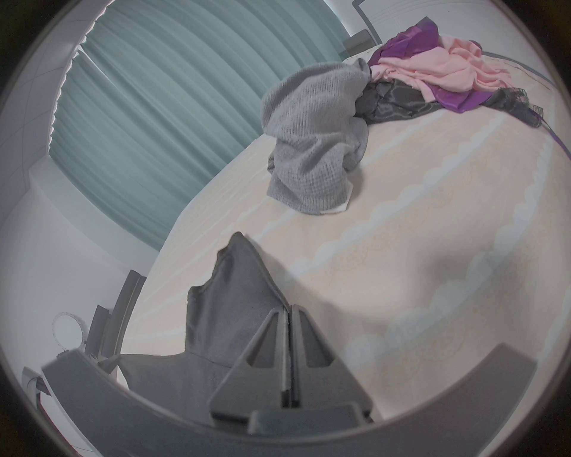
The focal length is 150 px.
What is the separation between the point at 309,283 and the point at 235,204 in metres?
0.270

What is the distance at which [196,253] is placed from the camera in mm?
320

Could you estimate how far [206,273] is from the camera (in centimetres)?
23.3

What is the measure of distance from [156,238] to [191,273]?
2.337m

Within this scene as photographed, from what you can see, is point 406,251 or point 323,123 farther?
point 323,123

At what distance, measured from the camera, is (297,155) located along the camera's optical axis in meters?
0.123

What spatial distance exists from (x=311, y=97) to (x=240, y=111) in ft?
4.156

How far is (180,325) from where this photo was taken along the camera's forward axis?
0.198 metres

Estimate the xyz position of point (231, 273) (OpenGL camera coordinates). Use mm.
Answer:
(-64, -54, -175)

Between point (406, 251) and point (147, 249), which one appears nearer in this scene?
point (406, 251)

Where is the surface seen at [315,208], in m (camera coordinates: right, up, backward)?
(0.028, 0.018, -0.141)

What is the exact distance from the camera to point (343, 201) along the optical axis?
132 mm

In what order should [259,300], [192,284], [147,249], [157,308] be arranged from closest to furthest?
[259,300]
[192,284]
[157,308]
[147,249]

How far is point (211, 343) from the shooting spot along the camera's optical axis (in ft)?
0.427

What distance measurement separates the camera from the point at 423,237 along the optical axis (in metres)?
0.082

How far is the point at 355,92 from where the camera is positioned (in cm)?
15.5

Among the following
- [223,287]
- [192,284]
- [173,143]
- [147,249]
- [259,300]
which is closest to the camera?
[259,300]

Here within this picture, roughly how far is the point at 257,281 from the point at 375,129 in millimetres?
257

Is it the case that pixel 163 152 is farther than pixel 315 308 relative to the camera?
Yes

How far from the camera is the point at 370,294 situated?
0.086 metres

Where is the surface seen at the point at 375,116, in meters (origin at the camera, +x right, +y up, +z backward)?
(0.138, 0.170, -0.182)

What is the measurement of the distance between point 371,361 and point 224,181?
0.683 m

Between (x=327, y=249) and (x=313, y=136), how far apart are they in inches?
3.72
